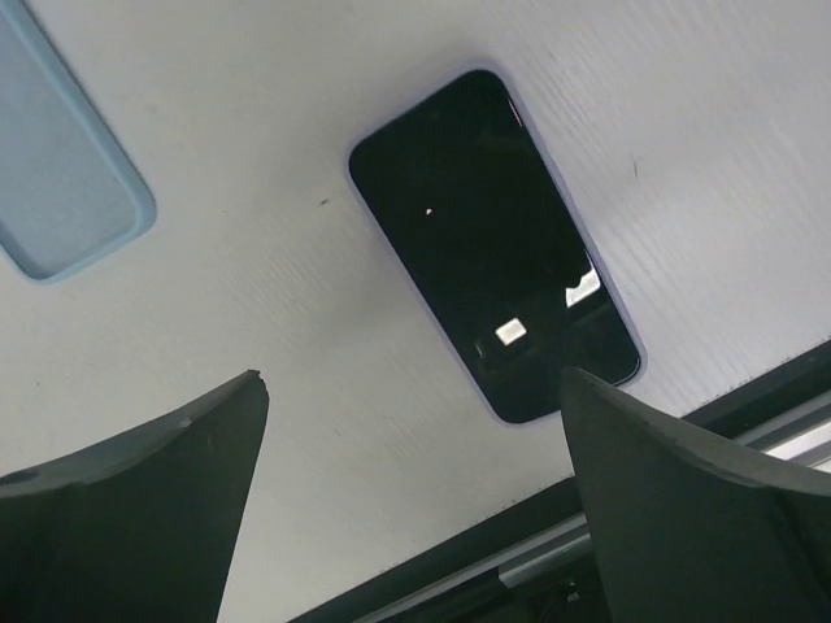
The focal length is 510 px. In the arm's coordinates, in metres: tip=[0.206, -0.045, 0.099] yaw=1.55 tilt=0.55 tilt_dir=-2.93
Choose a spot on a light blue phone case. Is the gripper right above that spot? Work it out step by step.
Light blue phone case: pixel (59, 162)
Spot straight below the gripper: (439, 298)
Offset right in the picture ≈ -0.172 m
Offset up in the picture ≈ 0.057 m
Picture right, in the arm's axes = (cos(yaw), sin(yaw)) = (cos(1.55), sin(1.55)) = (0.021, 1.000)
Picture up, in the arm's axes = (-sin(yaw), cos(yaw)) = (-1.000, 0.021)
Move = offset right × picture right + offset up × picture up = -0.172 × (0.021, 1.000) + 0.057 × (-1.000, 0.021) = (-0.061, -0.171) m
Goal = tip + move = (0.206, -0.045) + (-0.061, -0.171) = (0.145, -0.216) m
Length of the move = √((-0.061)² + (-0.171)²) = 0.182 m
Lined up (within 0.02 m)? 0.182 ≥ 0.02, so no
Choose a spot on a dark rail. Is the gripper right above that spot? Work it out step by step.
Dark rail: pixel (518, 571)
Spot straight below the gripper: (439, 298)
Offset right in the picture ≈ 0.044 m
Offset up in the picture ≈ -0.165 m
Picture right, in the arm's axes = (cos(yaw), sin(yaw)) = (cos(1.55), sin(1.55)) = (0.021, 1.000)
Picture up, in the arm's axes = (-sin(yaw), cos(yaw)) = (-1.000, 0.021)
Move = offset right × picture right + offset up × picture up = 0.044 × (0.021, 1.000) + (-0.165) × (-1.000, 0.021) = (0.166, 0.041) m
Goal = tip + move = (0.206, -0.045) + (0.166, 0.041) = (0.372, -0.004) m
Length of the move = √(0.166² + 0.041²) = 0.171 m
Lined up (within 0.02 m)? 0.171 ≥ 0.02, so no
